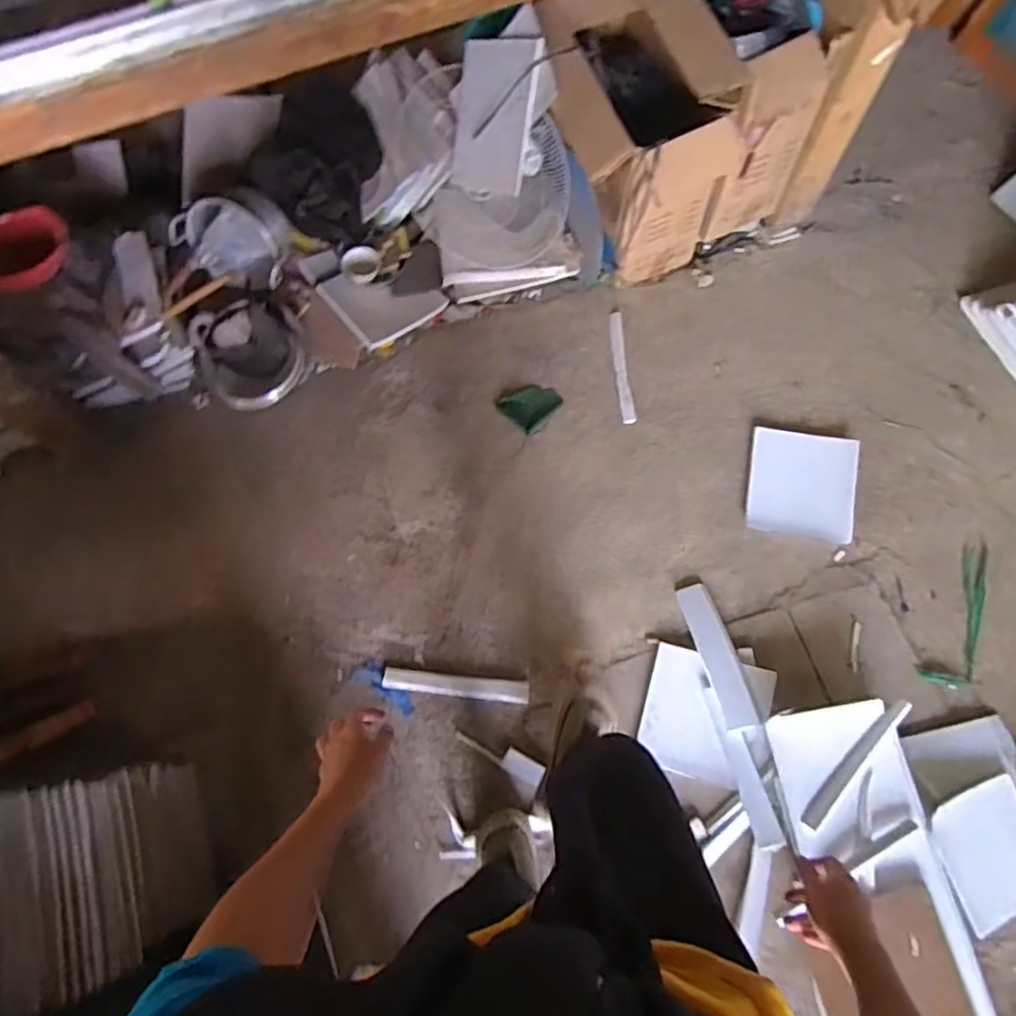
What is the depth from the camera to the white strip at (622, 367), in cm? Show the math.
Edges: (612, 311), (629, 425)
Real size parallel to the image plane ≈ 26.5 cm
Apparent size = √((629 − 612)² + (425 − 311)²) = 115 px
Focal length ≈ 660 px
Distance from the camera = focal length × real size / apparent size = 660 × 26.5 / 115 = 152.1 cm
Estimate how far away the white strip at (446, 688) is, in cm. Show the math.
Edges: (382, 678), (529, 693)
Real size parallel to the image plane ≈ 29.0 cm
Apparent size = √((529 − 382)² + (693 − 678)²) = 148 px
Distance from the camera = focal length × real size / apparent size = 660 × 29.0 / 148 = 129.3 cm
